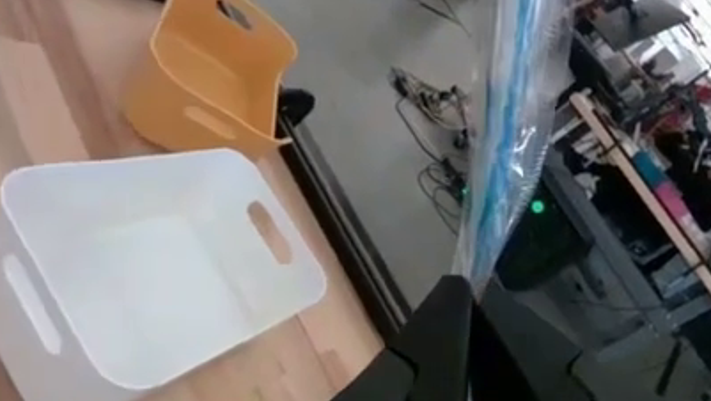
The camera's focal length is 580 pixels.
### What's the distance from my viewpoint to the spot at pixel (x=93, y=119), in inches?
around 19.7 in

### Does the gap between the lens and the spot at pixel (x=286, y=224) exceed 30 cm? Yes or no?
yes

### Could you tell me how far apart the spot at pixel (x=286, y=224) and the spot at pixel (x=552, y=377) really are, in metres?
around 0.406 m

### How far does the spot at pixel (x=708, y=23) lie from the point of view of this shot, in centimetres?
around 369.7 cm

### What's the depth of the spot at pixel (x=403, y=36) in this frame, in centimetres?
around 434.2 cm

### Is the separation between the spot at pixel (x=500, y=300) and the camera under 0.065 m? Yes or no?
no

